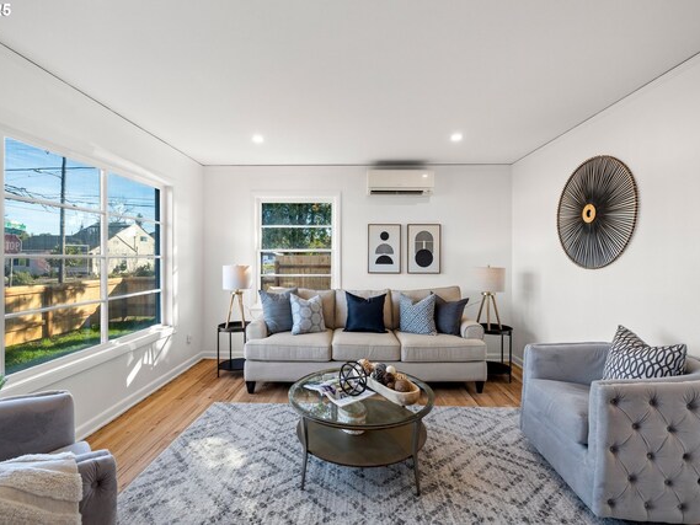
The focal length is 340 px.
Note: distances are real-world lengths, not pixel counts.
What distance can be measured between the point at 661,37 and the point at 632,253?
4.58ft

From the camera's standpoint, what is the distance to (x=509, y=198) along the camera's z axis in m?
4.39

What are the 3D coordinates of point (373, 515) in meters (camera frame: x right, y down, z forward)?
(0.12, 1.32, 1.77)

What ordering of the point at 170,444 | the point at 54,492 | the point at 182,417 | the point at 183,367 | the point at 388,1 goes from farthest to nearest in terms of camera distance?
the point at 183,367 > the point at 182,417 > the point at 170,444 > the point at 388,1 > the point at 54,492

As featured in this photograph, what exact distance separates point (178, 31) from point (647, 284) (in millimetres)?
3382

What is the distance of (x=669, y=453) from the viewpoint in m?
1.63

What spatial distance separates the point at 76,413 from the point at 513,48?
3805 mm

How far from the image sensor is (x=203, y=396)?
327cm

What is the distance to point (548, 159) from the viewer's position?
3579mm

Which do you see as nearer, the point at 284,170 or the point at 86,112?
the point at 86,112

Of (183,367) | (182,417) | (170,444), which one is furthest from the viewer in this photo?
(183,367)

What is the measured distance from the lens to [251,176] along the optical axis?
4450 millimetres

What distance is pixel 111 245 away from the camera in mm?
3020

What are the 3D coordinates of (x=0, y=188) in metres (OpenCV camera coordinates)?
(-2.13, -0.45, 2.05)

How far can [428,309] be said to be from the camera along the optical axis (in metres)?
3.63

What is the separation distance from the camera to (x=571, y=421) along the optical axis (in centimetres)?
187

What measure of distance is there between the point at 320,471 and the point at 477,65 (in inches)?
108

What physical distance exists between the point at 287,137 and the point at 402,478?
10.0 feet

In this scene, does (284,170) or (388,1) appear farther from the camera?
(284,170)

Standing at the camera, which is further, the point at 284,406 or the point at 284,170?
the point at 284,170

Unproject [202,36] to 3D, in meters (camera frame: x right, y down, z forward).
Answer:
(-0.82, -1.25, 1.87)

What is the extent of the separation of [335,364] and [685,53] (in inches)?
132

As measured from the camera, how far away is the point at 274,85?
2.40m
